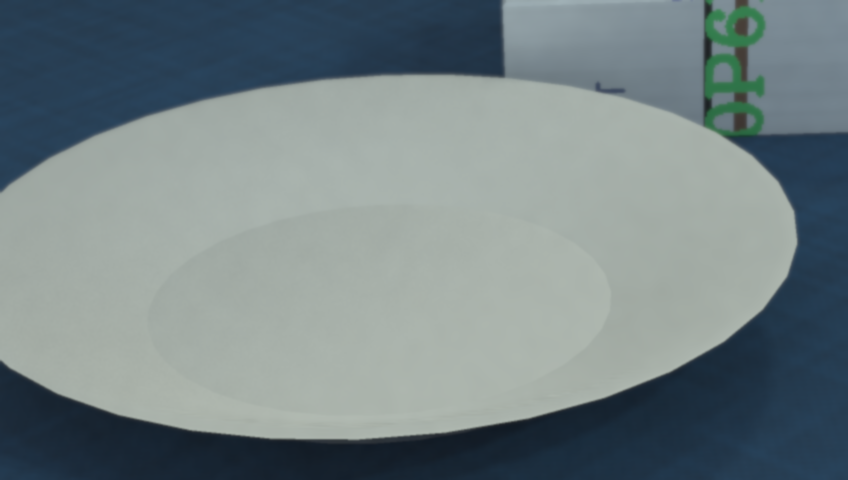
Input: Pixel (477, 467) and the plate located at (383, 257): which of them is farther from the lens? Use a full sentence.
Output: As for pixel (477, 467) and the plate located at (383, 257), the farther away is the plate located at (383, 257).
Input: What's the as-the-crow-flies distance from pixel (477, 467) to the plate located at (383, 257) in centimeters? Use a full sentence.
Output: The distance separating pixel (477, 467) and the plate located at (383, 257) is roughly 8.0 cm.
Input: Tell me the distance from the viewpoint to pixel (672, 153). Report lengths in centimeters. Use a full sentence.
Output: The camera sees pixel (672, 153) at a depth of 47.8 cm.
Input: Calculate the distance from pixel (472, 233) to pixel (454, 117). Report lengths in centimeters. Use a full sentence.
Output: The vector from pixel (472, 233) to pixel (454, 117) has a length of 3.9 cm.
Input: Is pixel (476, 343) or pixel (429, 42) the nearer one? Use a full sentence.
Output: Comparing pixel (476, 343) with pixel (429, 42), the nearer to the camera is pixel (476, 343).
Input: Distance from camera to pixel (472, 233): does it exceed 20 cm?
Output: yes
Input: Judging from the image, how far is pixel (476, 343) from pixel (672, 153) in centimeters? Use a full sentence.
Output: Between pixel (476, 343) and pixel (672, 153), the distance is 7.2 cm.
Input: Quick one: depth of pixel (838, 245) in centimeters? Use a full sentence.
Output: In this image, the depth of pixel (838, 245) is roughly 47.3 cm.
